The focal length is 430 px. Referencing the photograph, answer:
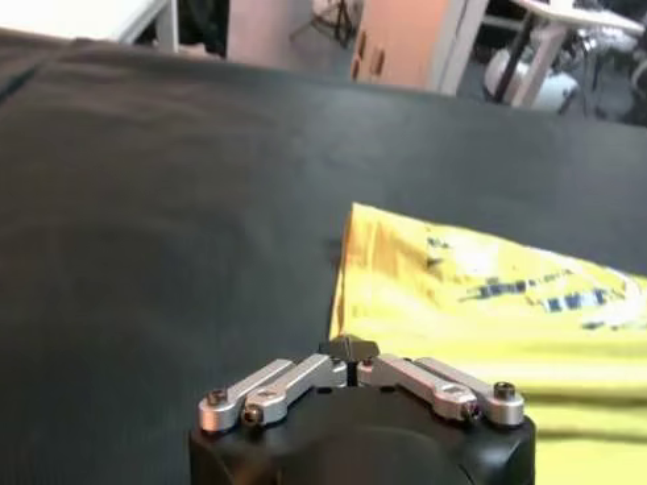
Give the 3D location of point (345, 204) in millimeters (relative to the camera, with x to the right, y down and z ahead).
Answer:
(19, -31, 361)

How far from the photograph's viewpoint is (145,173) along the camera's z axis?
346mm

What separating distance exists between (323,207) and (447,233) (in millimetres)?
103

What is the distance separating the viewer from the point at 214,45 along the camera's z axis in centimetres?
179.2

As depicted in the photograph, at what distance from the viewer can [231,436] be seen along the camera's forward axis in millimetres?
146

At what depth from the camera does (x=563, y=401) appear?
0.24 m

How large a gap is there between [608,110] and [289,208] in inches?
146.85

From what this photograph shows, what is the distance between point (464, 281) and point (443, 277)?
0.01 metres

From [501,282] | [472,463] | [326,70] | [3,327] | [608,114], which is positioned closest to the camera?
[472,463]

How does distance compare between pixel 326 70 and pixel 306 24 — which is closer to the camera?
pixel 326 70

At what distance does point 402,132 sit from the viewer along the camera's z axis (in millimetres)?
478

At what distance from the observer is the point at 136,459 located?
0.19 metres

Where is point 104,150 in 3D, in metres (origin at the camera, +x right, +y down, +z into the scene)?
(-0.181, -0.076, 0.358)

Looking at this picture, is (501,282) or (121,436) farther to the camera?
(501,282)

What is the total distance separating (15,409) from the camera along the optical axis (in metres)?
0.20

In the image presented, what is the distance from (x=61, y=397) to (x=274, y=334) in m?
0.11

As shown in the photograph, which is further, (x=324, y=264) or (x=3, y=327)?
(x=324, y=264)

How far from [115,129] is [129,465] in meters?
0.29

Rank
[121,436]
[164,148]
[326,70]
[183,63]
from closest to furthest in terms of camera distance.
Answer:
[121,436] → [164,148] → [183,63] → [326,70]

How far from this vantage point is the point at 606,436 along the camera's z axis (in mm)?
238

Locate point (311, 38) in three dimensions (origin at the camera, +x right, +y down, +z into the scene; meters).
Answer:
(-0.089, -1.530, 3.247)

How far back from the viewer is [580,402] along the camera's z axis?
0.24 m

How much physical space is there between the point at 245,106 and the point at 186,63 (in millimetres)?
114
